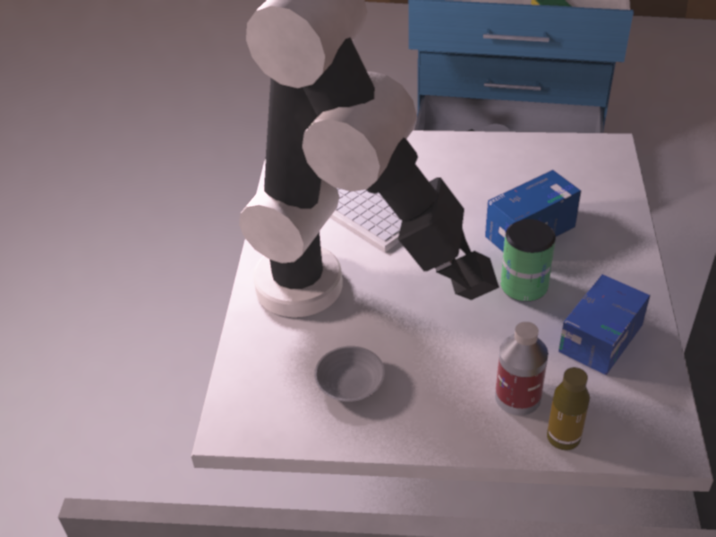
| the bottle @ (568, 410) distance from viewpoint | 1.15 m. |
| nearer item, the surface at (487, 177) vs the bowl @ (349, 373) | The bowl @ (349, 373). |
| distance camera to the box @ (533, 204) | 1.45 m. |
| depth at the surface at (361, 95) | 1.10 m. |
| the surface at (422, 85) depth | 2.65 m. |
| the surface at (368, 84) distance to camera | 1.11 m. |
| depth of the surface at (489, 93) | 2.63 m. |
